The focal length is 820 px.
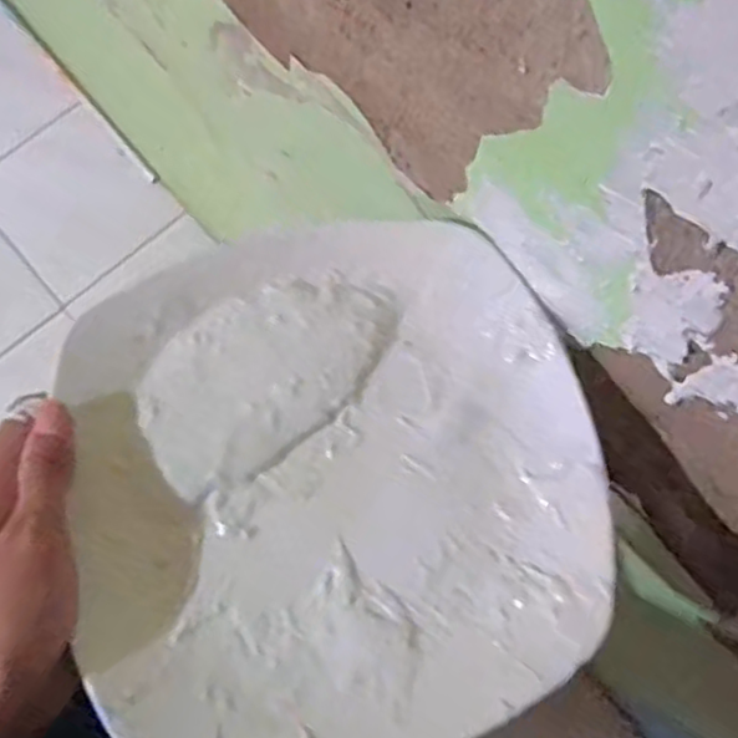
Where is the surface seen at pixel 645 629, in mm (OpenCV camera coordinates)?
(439, 413, 1292)

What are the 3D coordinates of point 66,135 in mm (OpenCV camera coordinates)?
(-563, -437, 1566)

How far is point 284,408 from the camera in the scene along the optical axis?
38.2cm

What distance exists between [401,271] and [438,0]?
0.139 m

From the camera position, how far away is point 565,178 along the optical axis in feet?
0.953

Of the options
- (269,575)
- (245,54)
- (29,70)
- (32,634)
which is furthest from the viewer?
(29,70)

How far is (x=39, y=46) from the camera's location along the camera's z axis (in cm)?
158.9

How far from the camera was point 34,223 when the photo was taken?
1555 millimetres

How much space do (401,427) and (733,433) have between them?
14.4cm

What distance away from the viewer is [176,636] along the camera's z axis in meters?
0.355

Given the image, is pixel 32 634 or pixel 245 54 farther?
pixel 245 54

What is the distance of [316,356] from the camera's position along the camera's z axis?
1.266ft

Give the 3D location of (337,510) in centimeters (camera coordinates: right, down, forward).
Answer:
(-1.4, 6.4, 37.2)

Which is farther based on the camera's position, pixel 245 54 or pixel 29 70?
pixel 29 70

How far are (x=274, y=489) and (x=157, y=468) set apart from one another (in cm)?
5.4

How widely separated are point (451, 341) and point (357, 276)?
55mm

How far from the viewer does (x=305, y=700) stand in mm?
345

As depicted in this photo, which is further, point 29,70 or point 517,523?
point 29,70

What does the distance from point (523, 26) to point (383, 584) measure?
23.2 centimetres

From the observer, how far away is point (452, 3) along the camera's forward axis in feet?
0.928

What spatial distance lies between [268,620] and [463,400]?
0.131 metres

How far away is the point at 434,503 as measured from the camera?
37.3cm

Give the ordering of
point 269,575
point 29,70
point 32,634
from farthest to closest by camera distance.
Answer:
1. point 29,70
2. point 269,575
3. point 32,634
